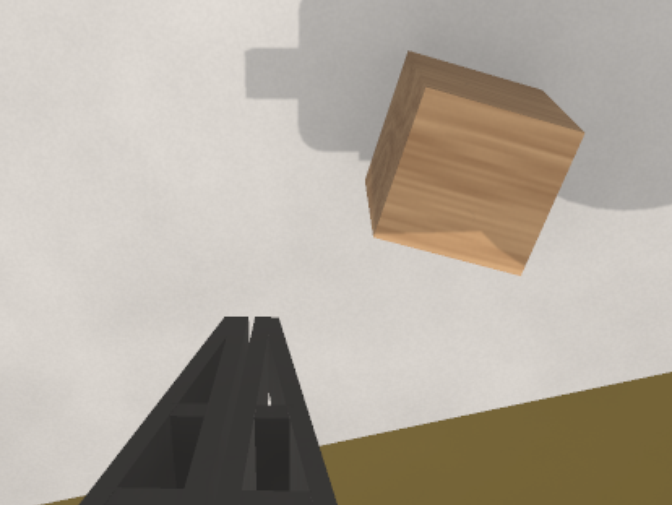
Depth of the cube near (468, 164) from the viewer?
5 in.
I want to know how far point (590, 28) is from the camera.
6 in.
distance from point (417, 211) to point (590, 28)?
2 in.
From the viewpoint of this shot, is point (559, 140) under 4 in away?
No.
Between point (648, 312) and point (468, 127), which is nearer the lens?
Point (468, 127).
